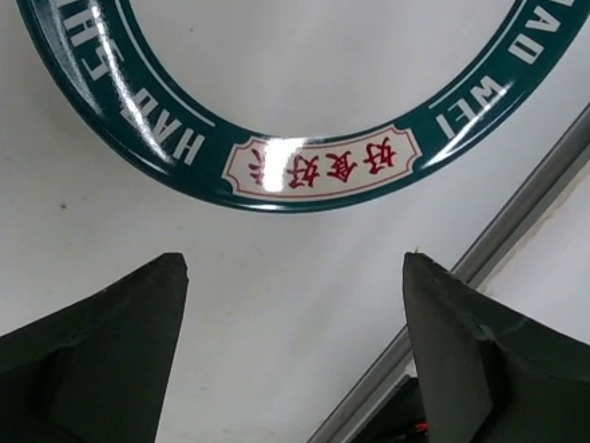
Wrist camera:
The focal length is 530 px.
Find the teal-rimmed plate and give the pixel. Don't guess: give absent if it isn't shown.
Answer:
321,12
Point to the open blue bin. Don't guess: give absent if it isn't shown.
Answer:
absent
